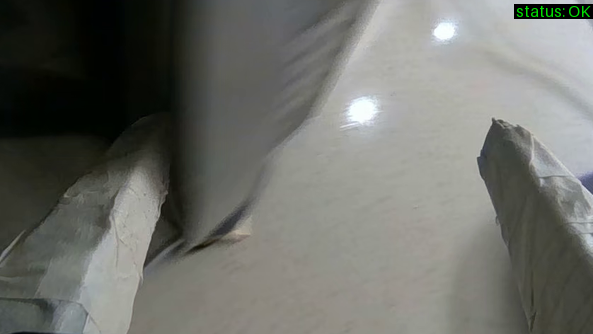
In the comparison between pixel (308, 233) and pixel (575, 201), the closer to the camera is pixel (575, 201).
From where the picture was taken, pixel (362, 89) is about 0.363 m away.
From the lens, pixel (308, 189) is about 0.312 m away.
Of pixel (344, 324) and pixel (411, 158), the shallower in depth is pixel (344, 324).
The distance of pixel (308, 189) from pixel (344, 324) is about 0.089 m.
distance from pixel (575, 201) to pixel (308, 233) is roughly 0.216 m
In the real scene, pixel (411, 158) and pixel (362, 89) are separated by 0.066 m, point to point.
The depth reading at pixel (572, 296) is 0.084 m.
